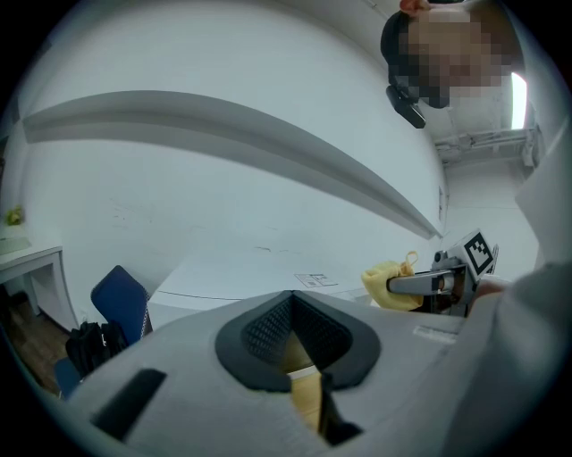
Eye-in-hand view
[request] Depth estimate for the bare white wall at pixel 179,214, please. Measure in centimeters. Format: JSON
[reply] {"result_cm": 46.0}
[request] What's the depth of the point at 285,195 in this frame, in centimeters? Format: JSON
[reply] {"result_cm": 63.7}
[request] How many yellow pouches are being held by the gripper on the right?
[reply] Just one
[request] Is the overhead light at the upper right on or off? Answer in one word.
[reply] On
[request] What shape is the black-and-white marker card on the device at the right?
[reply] Square
